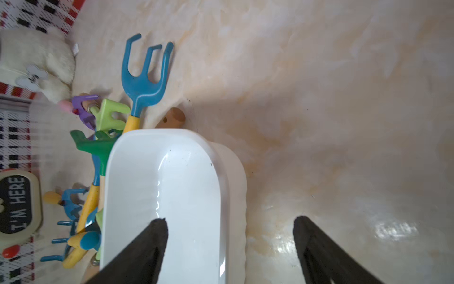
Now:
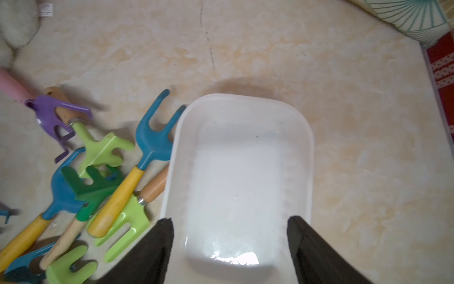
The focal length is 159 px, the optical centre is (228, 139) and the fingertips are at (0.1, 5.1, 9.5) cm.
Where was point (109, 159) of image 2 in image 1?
[112, 123]
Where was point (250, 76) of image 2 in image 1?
out of view
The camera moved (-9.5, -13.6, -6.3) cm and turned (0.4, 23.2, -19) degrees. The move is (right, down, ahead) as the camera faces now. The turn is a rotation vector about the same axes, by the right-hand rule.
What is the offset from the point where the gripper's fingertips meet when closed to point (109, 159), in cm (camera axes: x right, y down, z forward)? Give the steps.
In image 1: (112, 123)
Lens distortion: small
Without the rotation = (112, 123) rotated by (-0.4, -23.2, 19) degrees = (-15, 44)
Disparity in x = -15 - 109 = -124 px
Pixels from centre = -15 - 228 = -243 px
Depth = (focal length * move right - pixels from centre * move ahead) / disparity = (159 * (-9.5) - (-243) * (-6.3)) / (-124) = (-1510.5 - 1530.9) / (-124) = -3041.4 / (-124) = 24.5 cm
Right of the camera ≈ -18.5 cm
Down from the camera ≈ 2.9 cm
From the fingertips = (right, down, depth) - fingertips = (-18.5, 2.9, 24.5) - (0.1, 5.1, 9.5) = (-18.6, -2.2, 15.0) cm
Would closing now pinch that exact spot? no
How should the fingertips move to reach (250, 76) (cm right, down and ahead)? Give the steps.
In image 1: out of view, so can't triangulate
Depth ≈ 27.2 cm
Right of the camera ≈ 3.7 cm
Down from the camera ≈ -10.0 cm
From the fingertips = (right, down, depth) - fingertips = (3.7, -10.0, 27.2) - (0.1, 5.1, 9.5) = (3.6, -15.1, 17.7) cm
Would closing now pinch that exact spot? no
